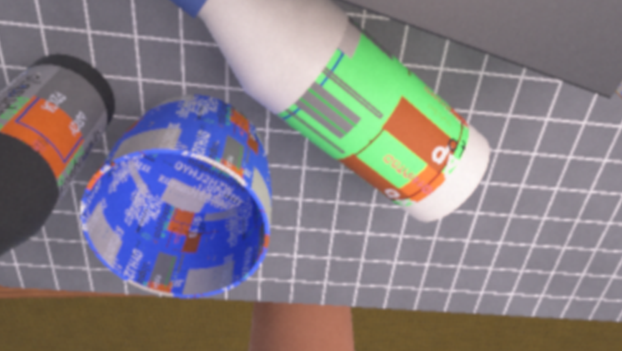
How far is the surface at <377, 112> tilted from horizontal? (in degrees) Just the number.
21

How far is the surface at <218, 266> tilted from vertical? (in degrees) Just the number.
2

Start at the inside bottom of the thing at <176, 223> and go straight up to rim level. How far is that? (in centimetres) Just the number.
6.1

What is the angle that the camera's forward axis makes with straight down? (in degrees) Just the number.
31

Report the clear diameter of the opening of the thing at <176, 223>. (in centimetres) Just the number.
7.7

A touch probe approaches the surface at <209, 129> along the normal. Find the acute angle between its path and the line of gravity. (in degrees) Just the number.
87

